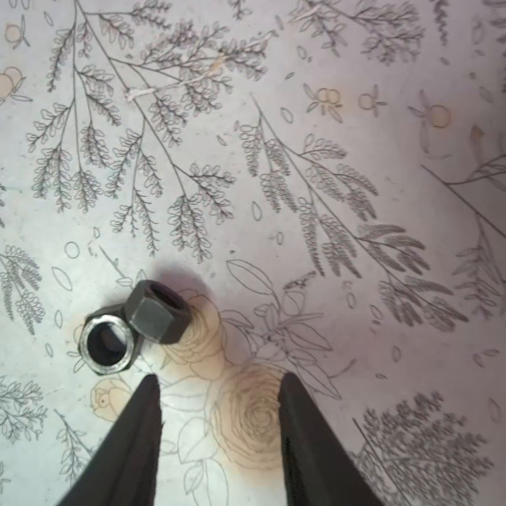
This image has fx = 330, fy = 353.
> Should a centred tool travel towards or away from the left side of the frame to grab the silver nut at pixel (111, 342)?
towards
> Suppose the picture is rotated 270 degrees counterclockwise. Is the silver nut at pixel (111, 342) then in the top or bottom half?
top
